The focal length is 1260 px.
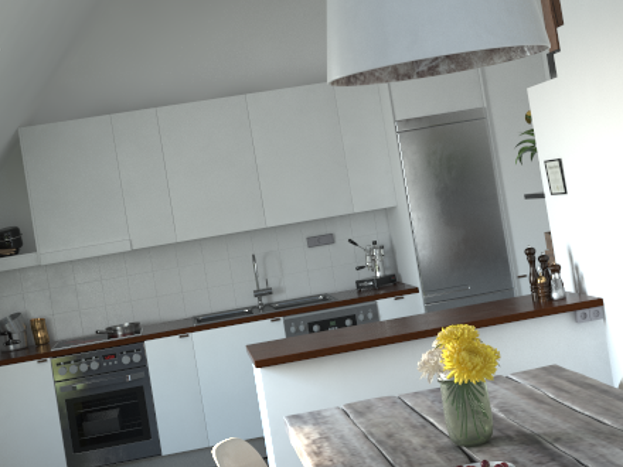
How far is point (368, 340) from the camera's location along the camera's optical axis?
5.86 metres

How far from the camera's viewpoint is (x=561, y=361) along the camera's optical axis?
6004mm

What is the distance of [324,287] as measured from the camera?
8.93m

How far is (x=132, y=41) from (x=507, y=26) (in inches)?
219

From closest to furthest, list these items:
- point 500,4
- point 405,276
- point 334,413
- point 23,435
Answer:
point 500,4, point 334,413, point 23,435, point 405,276

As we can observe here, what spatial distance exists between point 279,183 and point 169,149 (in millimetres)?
767

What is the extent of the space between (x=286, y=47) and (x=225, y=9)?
0.51 meters

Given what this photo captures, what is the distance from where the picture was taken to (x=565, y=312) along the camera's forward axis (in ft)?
19.5

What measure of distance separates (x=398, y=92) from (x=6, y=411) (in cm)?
320

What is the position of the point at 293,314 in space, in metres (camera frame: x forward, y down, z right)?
(8.22, 0.53, -0.11)

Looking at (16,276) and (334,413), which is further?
(16,276)

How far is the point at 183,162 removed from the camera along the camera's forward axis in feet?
27.4

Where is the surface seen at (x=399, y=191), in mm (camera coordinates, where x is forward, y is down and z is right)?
(8334, -279, 590)

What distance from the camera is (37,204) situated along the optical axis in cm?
825

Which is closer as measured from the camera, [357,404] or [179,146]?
[357,404]

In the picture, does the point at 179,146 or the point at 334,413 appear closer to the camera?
the point at 334,413

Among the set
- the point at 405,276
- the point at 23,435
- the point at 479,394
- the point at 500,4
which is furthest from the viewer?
the point at 405,276

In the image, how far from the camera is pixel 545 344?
5995mm

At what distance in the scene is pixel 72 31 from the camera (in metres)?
8.01

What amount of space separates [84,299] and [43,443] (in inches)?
45.1

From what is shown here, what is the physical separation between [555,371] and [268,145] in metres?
3.85

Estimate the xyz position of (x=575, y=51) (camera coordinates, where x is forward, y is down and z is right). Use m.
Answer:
(5.74, -0.84, 1.22)

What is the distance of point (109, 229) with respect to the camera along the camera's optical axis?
327 inches
